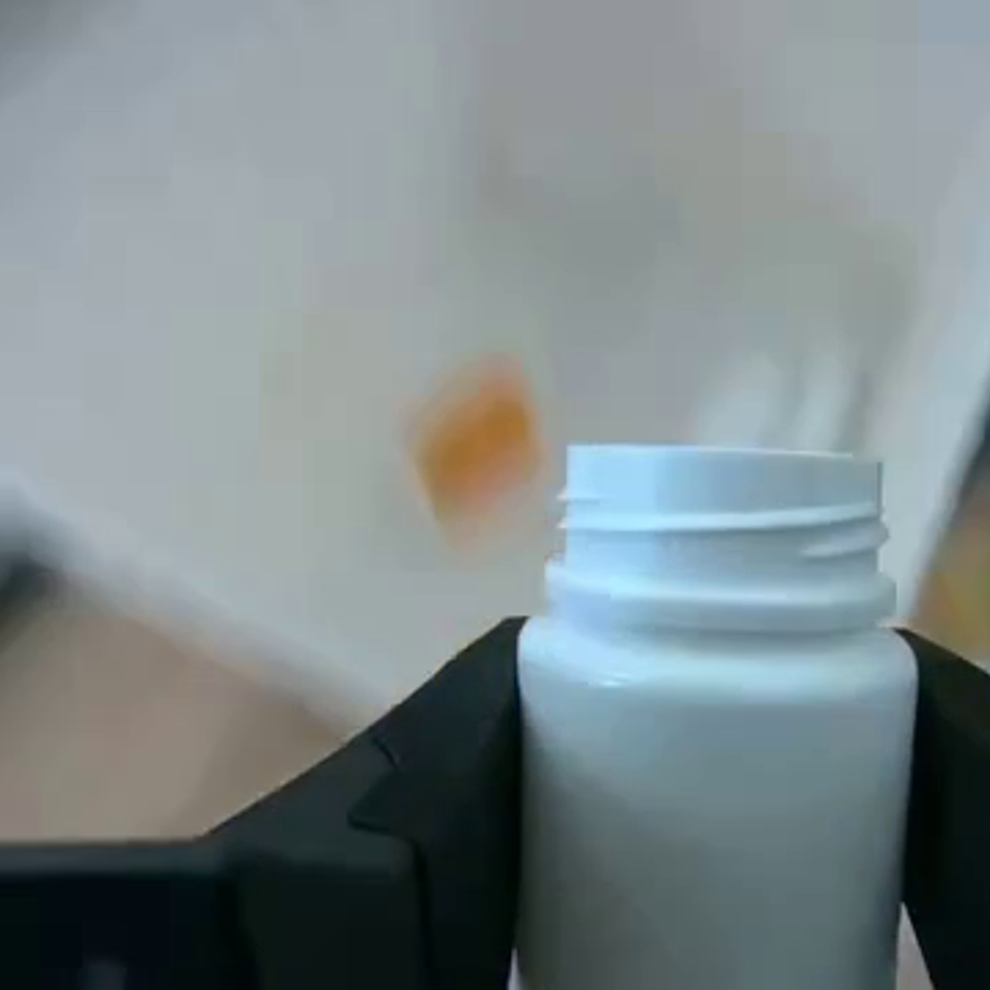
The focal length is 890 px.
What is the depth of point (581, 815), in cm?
7.8
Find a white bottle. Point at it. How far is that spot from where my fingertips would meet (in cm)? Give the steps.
Where the fingertips would meet: pixel (700, 660), depth: about 11.0 cm
White bottle: pixel (713, 730), depth: about 7.4 cm
Ahead = object depth - fingertip depth = 7.4 - 11.0 = -3.6 cm
Right of the fingertips: about -0.2 cm
Down from the fingertips: about 0.0 cm
Straight-line distance = sqrt(ahead^2 + right^2 + down^2) = sqrt((-3.6)^2 + (-0.2)^2 + 0.0^2) = 3.6 cm
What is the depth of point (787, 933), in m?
0.077
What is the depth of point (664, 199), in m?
0.488
